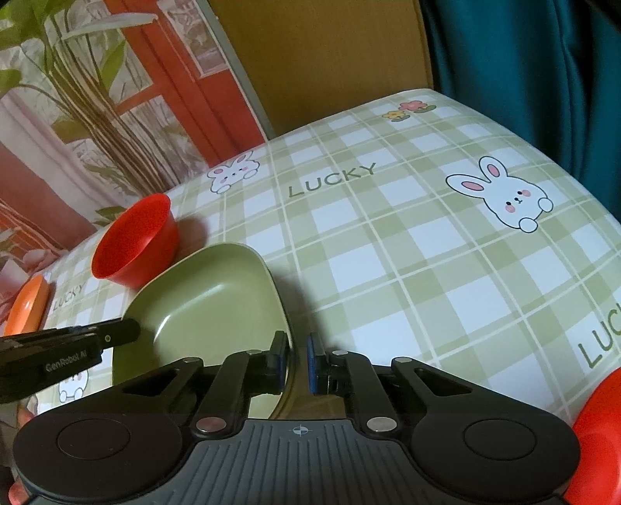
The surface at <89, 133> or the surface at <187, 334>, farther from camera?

the surface at <89, 133>

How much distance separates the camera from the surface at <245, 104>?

roughly 0.382 meters

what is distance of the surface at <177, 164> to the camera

roughly 0.438 meters

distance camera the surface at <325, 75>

roughly 0.382 meters

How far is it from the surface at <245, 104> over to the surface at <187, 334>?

roughly 0.352 meters

